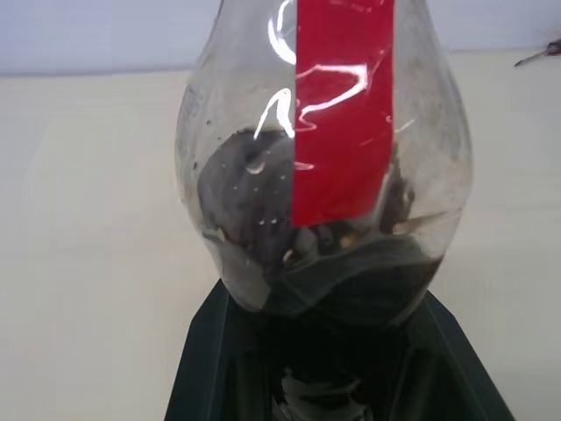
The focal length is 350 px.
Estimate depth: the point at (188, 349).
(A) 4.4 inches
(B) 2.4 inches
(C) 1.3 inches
B
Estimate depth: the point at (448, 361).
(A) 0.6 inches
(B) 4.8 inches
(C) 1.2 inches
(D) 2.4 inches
D
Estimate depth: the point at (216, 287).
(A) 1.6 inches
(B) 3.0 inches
B
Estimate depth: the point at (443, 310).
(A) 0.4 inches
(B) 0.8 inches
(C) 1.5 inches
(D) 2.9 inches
D
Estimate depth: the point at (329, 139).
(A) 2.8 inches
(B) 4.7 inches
A
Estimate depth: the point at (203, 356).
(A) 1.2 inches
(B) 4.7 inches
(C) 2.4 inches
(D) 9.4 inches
C
